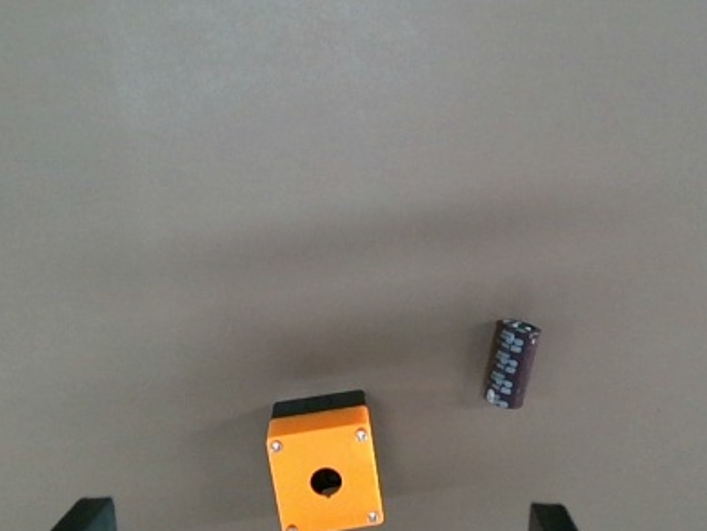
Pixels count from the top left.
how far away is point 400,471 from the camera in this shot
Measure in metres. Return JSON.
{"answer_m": 0.559}
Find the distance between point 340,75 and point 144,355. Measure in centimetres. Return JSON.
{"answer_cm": 25.1}
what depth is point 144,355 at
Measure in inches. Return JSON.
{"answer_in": 20.8}
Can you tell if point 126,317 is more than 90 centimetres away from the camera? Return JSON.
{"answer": false}
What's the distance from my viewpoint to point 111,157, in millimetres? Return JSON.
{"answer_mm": 496}
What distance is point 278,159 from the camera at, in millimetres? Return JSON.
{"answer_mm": 503}
